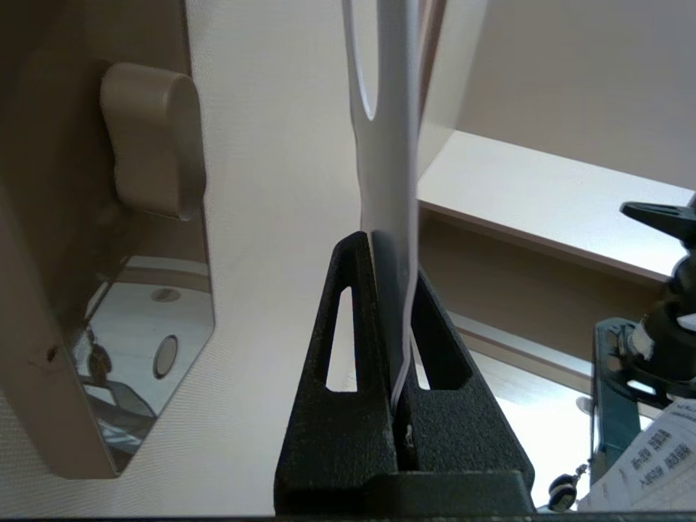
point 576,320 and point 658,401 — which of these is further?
point 576,320

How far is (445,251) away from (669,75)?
28.27 inches

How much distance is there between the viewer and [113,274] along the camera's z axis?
121 millimetres

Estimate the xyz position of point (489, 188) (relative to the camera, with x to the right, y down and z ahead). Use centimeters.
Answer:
(34.7, -18.2, 120.5)

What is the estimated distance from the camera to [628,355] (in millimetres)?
636

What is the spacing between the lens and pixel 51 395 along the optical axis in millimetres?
118

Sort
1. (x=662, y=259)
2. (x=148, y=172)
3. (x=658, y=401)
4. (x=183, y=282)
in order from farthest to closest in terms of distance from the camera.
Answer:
(x=662, y=259) → (x=658, y=401) → (x=183, y=282) → (x=148, y=172)

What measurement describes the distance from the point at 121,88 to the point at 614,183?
1.47 metres

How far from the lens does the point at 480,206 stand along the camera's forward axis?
113.7 cm

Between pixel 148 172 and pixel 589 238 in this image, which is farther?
pixel 589 238

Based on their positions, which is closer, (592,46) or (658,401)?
(658,401)

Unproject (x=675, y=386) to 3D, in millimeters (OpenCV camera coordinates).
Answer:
(402, 156, 602)

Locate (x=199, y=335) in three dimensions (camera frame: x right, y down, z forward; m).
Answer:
(-0.059, 0.029, 0.185)

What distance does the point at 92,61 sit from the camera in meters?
0.10

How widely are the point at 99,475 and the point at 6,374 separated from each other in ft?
0.16

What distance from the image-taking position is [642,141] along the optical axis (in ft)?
4.23

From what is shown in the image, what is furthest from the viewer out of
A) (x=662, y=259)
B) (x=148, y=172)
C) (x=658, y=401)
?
(x=662, y=259)

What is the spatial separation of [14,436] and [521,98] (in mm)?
1394

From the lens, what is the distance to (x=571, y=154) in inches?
53.46

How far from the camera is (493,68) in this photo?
128.3 cm

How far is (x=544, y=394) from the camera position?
1.19 metres

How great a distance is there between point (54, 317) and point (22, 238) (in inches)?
0.83

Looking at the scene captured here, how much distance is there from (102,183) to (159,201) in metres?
0.01
